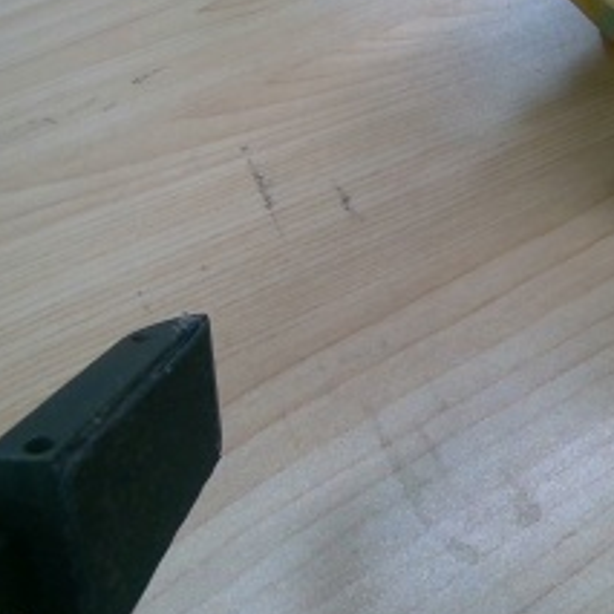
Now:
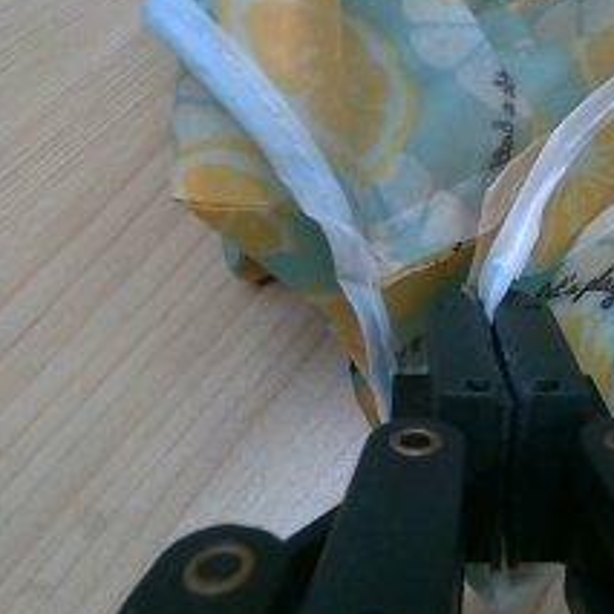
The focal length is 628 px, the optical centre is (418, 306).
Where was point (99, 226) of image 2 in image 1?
[567, 232]
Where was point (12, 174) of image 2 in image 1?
[491, 160]
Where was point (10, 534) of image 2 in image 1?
[442, 486]
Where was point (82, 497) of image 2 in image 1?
[517, 479]
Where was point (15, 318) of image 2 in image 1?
[476, 288]
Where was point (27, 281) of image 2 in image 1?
[491, 259]
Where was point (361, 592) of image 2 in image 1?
on the gripper
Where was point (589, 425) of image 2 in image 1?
on the gripper
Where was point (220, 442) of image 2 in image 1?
out of view
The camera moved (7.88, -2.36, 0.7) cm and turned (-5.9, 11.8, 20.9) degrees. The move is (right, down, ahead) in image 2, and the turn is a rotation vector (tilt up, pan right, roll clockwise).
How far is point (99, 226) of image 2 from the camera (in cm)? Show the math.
In image 1: (567, 232)
Lens distortion: small
Corrected for the turn = (567, 232) rotated by (5.9, -11.8, -20.9) degrees = (392, 144)
Shift in x = 392 - 99 = 293 px
Pixels from centre = 392 - 418 = -26 px
Depth = (focal length * move right - pixels from centre * move ahead) / shift = (628 * 7.88 - (-26) * 0.7) / 293 = (4948.64 - (-18.2)) / 293 = 4966.84 / 293 = 17.0 cm
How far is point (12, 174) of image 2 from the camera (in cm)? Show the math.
In image 1: (491, 160)
Lens distortion: small
Corrected for the turn = (491, 160) rotated by (5.9, -11.8, -20.9) degrees = (293, 97)
Shift in x = 293 - 12 = 281 px
Pixels from centre = 293 - 418 = -125 px
Depth = (focal length * move right - pixels from centre * move ahead) / shift = (628 * 7.88 - (-125) * 0.7) / 281 = (4948.64 - (-87.5)) / 281 = 5036.14 / 281 = 17.9 cm
